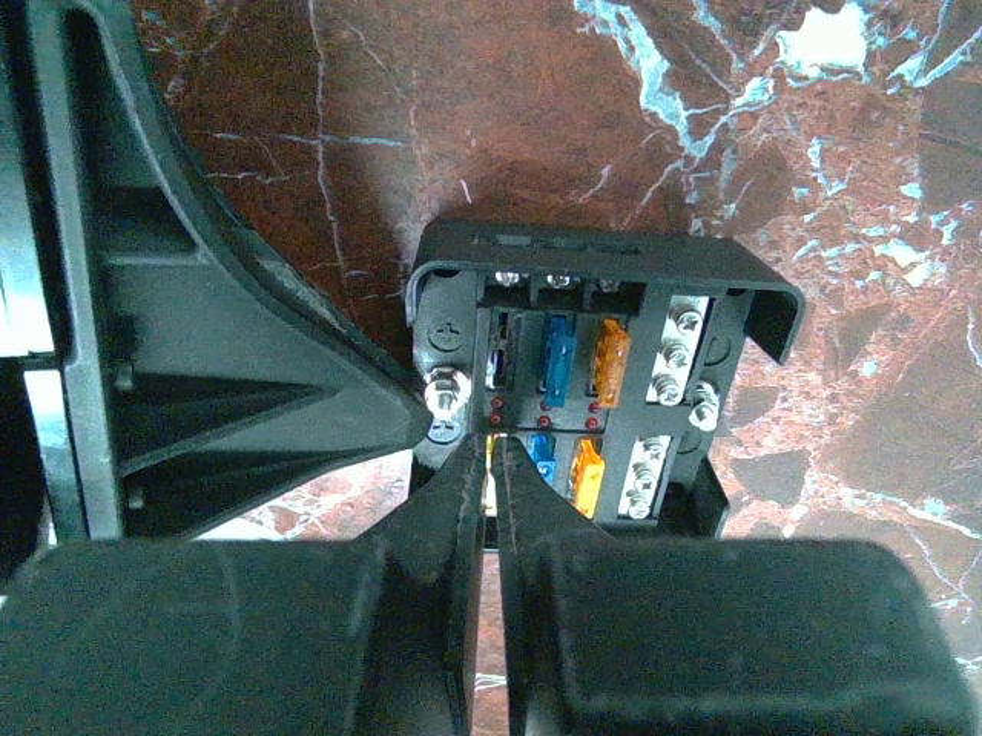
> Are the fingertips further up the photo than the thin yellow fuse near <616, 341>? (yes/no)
no
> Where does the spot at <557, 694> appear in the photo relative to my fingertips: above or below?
below
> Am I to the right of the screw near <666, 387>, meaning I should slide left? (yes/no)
no
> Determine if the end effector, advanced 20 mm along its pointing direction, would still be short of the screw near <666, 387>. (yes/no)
no
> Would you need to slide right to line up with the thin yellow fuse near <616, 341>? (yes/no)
yes
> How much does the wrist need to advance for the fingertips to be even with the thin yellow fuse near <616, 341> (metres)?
0.010 m
